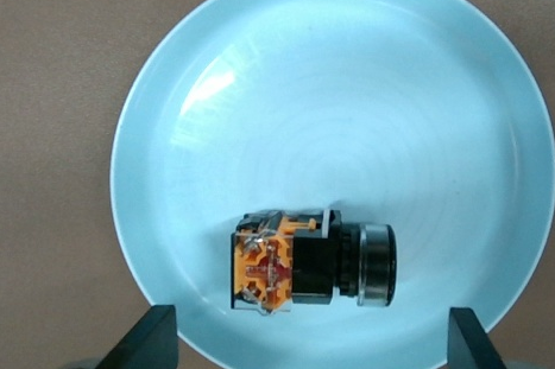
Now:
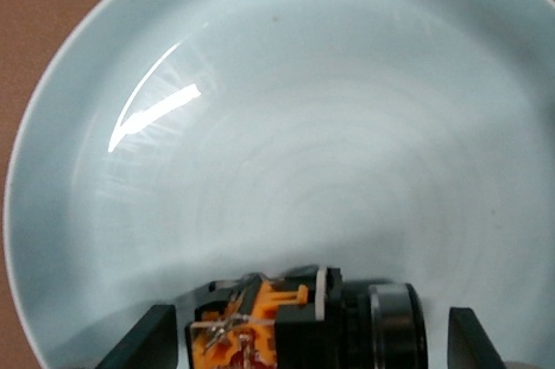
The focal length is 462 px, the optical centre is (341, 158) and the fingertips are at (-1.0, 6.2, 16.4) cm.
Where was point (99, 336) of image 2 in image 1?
[163, 252]
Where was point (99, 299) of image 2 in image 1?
[164, 222]
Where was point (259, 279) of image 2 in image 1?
[281, 214]
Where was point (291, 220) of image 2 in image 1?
[307, 173]
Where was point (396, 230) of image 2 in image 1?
[383, 188]
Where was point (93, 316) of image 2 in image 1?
[160, 234]
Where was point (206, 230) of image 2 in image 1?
[245, 175]
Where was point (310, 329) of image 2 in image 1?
[317, 244]
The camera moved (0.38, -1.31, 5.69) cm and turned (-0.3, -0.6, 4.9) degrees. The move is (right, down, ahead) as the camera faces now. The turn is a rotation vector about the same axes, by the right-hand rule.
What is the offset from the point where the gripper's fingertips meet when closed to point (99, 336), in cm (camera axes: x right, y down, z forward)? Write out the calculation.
Match in image 1: (163, 252)
Lens distortion: small
Without the rotation = (163, 252) rotated by (0.3, 0.6, -4.9) degrees = (177, 264)
Disparity in x = 177 - 99 = 78 px
Pixels from centre = 177 - 341 = -164 px
Depth = (focal length * move right - pixels from centre * move ahead) / disparity = (462 * 0.38 - (-164) * 5.69) / 78 = (175.56 - (-933.16)) / 78 = 1108.72 / 78 = 14.2 cm
Right of the camera = (x - centre x) * depth / focal length = (99 - 341) * 14.2 / 462 = -7.4 cm
Down from the camera = (y - centre y) * depth / focal length = (336 - 158) * 14.2 / 462 = 5.5 cm
Offset = (right, down, depth) - fingertips = (-7.4, 5.5, 14.2) - (-1.0, 6.2, 16.4) = (-6.4, -0.7, -2.2) cm
Between the fingers? no
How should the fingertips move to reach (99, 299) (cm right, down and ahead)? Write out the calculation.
Match in image 1: (164, 222)
Lens distortion: small
Without the rotation = (164, 222) rotated by (0.3, 0.6, -4.9) degrees = (176, 234)
Disparity in x = 176 - 99 = 77 px
Pixels from centre = 176 - 341 = -165 px
Depth = (focal length * move right - pixels from centre * move ahead) / disparity = (462 * 0.38 - (-165) * 5.69) / 77 = (175.56 - (-938.85)) / 77 = 1114.41 / 77 = 14.5 cm
Right of the camera = (x - centre x) * depth / focal length = (99 - 341) * 14.5 / 462 = -7.6 cm
Down from the camera = (y - centre y) * depth / focal length = (299 - 158) * 14.5 / 462 = 4.4 cm
Offset = (right, down, depth) - fingertips = (-7.6, 4.4, 14.5) - (-1.0, 6.2, 16.4) = (-6.6, -1.8, -1.9) cm
Between the fingers? no
